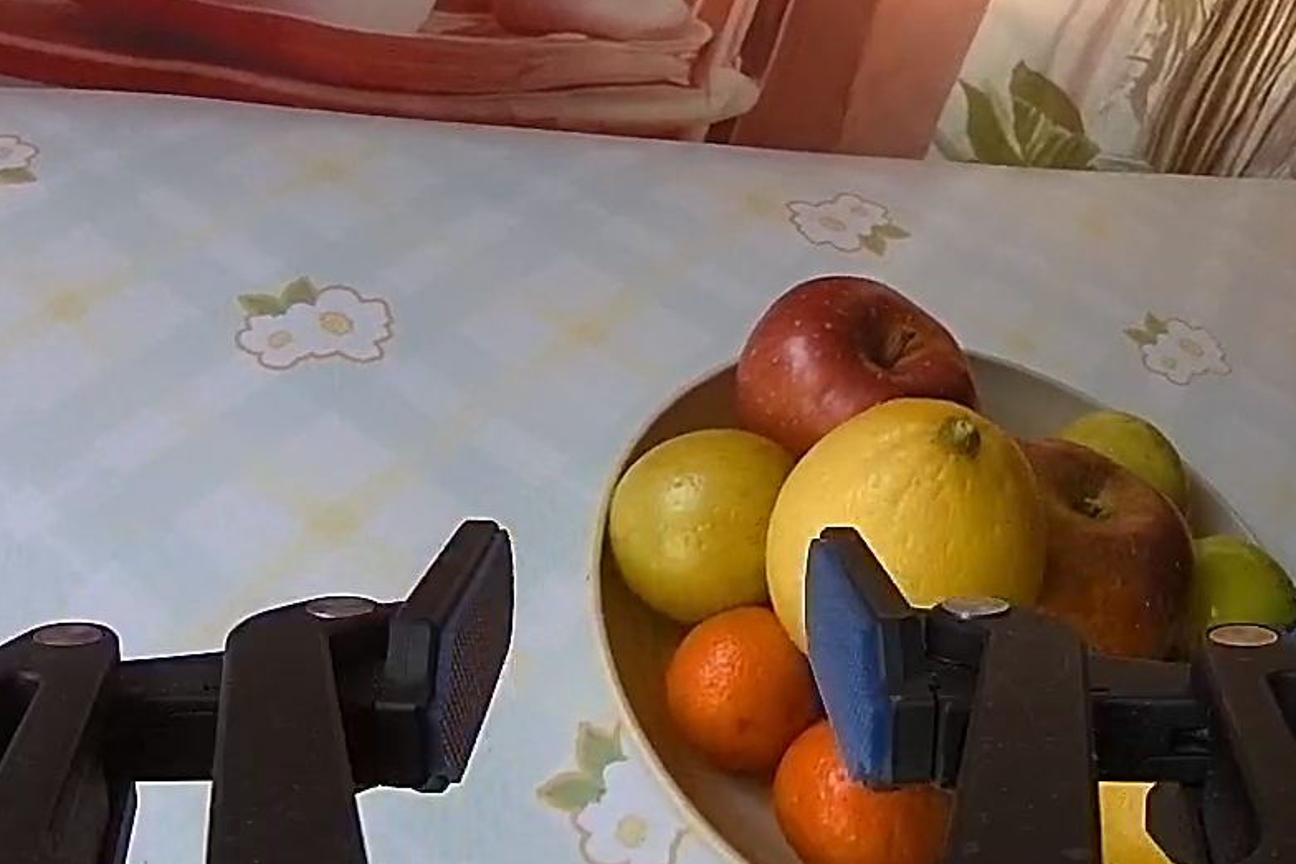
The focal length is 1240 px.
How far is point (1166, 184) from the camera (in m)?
0.552
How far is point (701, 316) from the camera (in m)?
0.389
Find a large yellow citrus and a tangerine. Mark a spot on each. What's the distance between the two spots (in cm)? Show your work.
Large yellow citrus: at (928, 481), depth ≈ 21.9 cm
Tangerine: at (744, 697), depth ≈ 24.2 cm
Difference in the image plane ≈ 5.8 cm
Depth difference = 24.2 - 21.9 = 2.3 cm
Total distance = √(difference in the image plane² + depth difference²) = √(5.8² + 2.3²) = 6.2 cm
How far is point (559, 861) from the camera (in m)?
0.235
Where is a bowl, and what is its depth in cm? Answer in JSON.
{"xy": [726, 808], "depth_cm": 23.0}
